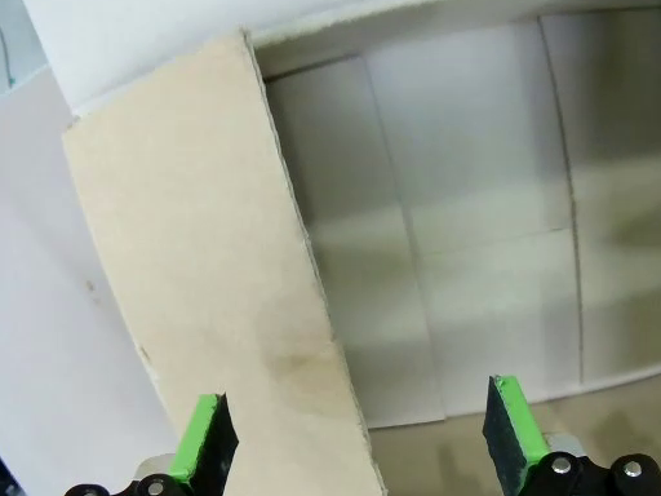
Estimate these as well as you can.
<question>Please tell me the depth of the spot at (324, 82) as seen from the camera.</question>
<answer>About 254 millimeters</answer>
<question>Please tell me the depth of the spot at (351, 331) as seen from the camera.</question>
<answer>About 297 millimeters</answer>
<question>Please tell me the depth of the spot at (171, 490) as seen from the camera.</question>
<answer>About 90 millimeters</answer>
<question>Please tell me the depth of the spot at (262, 305) as seen from the camera.</question>
<answer>About 147 millimeters</answer>
<question>Please tell me the depth of the spot at (536, 377) as seen from the camera.</question>
<answer>About 285 millimeters</answer>
<question>Please tell me the depth of the spot at (511, 475) as seen from the camera.</question>
<answer>About 105 millimeters</answer>
<question>camera to the spot at (92, 376) distance pls</question>
<answer>About 363 millimeters</answer>
